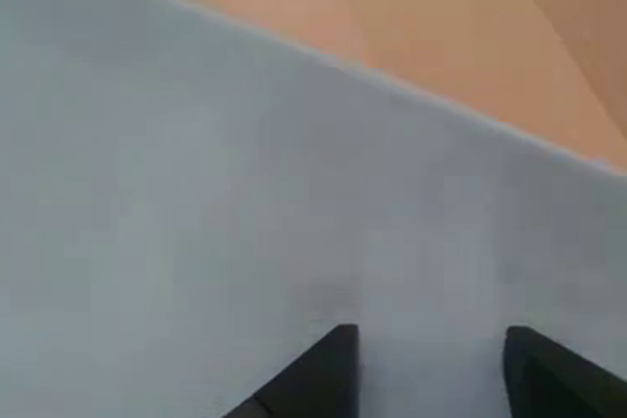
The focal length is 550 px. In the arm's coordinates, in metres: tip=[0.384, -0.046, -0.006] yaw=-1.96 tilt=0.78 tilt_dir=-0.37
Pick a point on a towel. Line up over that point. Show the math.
Towel: at (424, 298)
Spot straight below the gripper: (439, 362)
Error right in the image ≈ -0.002 m
Error up in the image ≈ 0.013 m
Image right, in the arm's axes = (cos(yaw), sin(yaw)) = (cos(-1.96), sin(-1.96)) = (-0.379, -0.925)
Image up, in the arm's axes = (-sin(yaw), cos(yaw)) = (0.925, -0.379)
Move = error right · image right + error up · image up = -0.002 · (-0.379, -0.925) + 0.013 · (0.925, -0.379) = (0.013, -0.003) m
Goal = tip + move = (0.384, -0.046) + (0.013, -0.003) = (0.397, -0.049) m
Length of the move = √(0.013² + (-0.003)²) = 0.013 m
Already lined up (within 0.02 m)? 0.013 < 0.02, so yes
